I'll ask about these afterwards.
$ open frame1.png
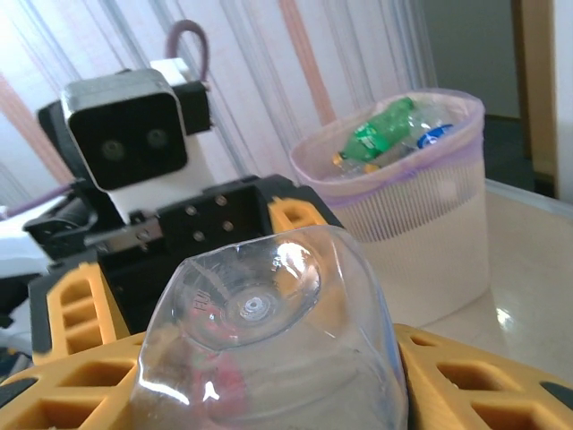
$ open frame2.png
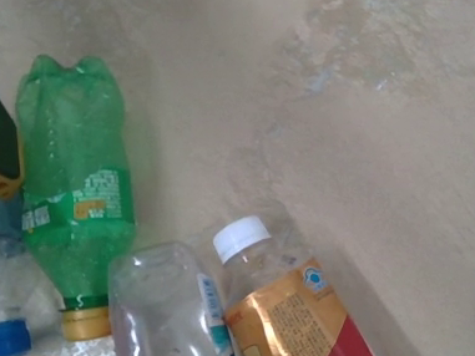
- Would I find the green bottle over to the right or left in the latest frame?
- Left
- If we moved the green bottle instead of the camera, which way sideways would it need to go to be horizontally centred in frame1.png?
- Left
